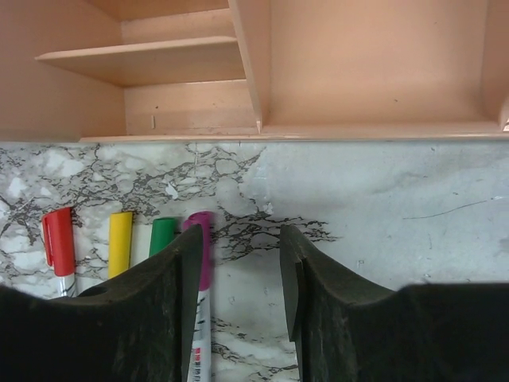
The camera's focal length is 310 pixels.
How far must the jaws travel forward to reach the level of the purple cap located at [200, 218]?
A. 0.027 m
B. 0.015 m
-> B.
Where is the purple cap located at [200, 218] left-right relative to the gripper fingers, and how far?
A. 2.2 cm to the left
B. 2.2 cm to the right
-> A.
